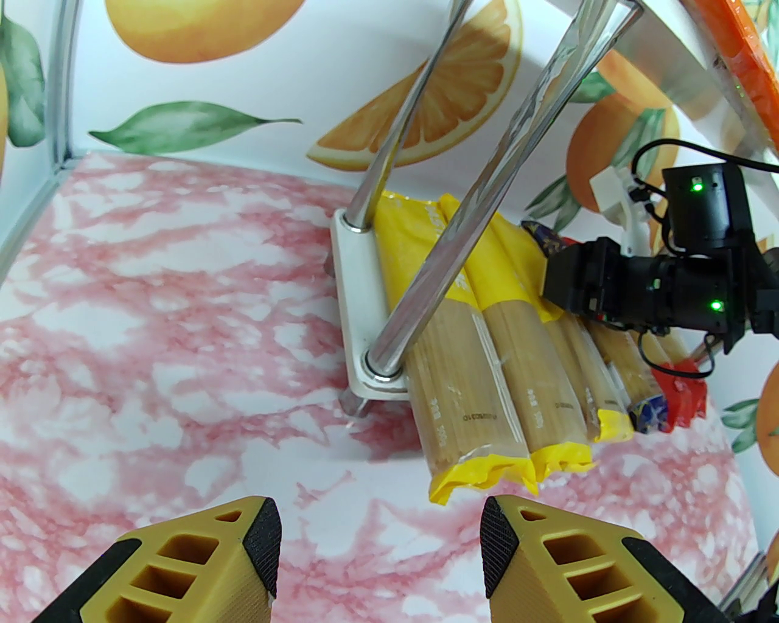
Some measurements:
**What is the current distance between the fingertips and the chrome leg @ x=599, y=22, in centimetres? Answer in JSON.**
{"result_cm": 17.6}

